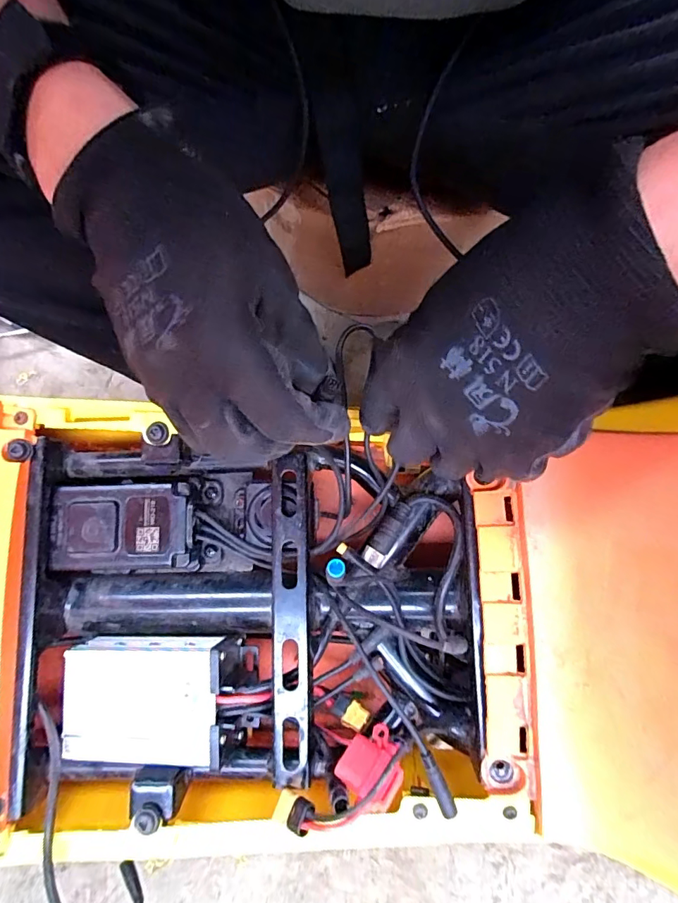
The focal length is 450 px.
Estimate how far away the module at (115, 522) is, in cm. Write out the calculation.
Opposite edges: (50, 531), (193, 525)
Real size ≈ 9.8 cm
Size in the image = √((193 - 50)² + (531 - 525)²) = 143 px
Depth = focal length × real size / size in the image = 450 × 9.8 / 143 = 30.8 cm
